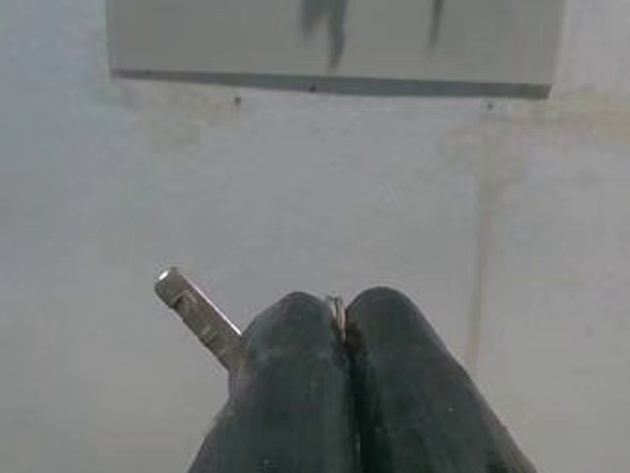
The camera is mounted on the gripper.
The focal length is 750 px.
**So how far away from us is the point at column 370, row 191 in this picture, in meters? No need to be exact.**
0.53 m

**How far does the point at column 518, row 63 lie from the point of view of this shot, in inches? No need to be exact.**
19 in

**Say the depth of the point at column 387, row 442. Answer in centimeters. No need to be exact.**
7 cm

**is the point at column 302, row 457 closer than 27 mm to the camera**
No

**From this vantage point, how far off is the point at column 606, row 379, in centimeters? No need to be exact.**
55 cm

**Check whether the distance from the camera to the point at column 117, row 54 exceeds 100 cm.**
No

